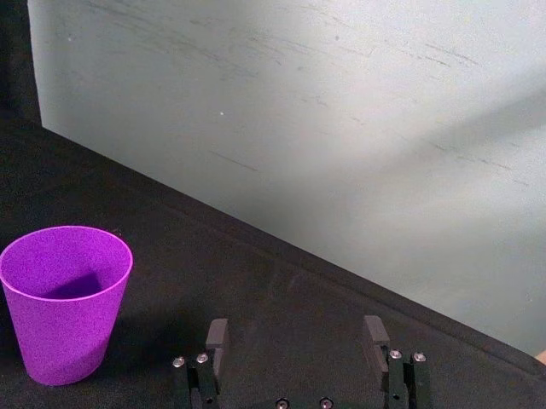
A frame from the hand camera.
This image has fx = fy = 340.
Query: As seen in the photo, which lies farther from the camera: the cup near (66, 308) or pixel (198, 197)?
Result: Pixel (198, 197)
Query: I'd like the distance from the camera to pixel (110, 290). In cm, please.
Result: 17.1 centimetres
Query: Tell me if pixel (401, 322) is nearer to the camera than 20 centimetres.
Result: No
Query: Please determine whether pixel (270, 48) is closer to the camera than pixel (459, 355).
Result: No
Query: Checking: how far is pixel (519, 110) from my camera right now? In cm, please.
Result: 54.5 centimetres
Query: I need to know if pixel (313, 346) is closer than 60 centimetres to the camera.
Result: Yes
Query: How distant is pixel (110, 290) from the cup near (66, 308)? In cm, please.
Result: 2.0 centimetres
